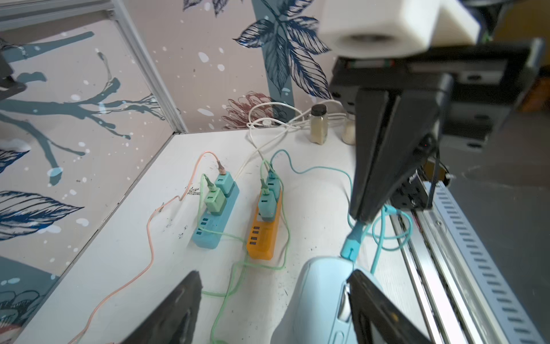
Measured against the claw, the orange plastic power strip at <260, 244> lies left.
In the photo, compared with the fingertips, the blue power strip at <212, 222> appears higher.
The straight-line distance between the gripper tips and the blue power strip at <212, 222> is 0.362 meters.
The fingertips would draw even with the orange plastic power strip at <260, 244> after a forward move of 0.209 meters.
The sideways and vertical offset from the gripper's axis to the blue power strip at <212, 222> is 0.134 meters to the left and 0.204 meters down.
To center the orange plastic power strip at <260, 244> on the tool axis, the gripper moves 0.025 meters to the left and 0.203 meters down.
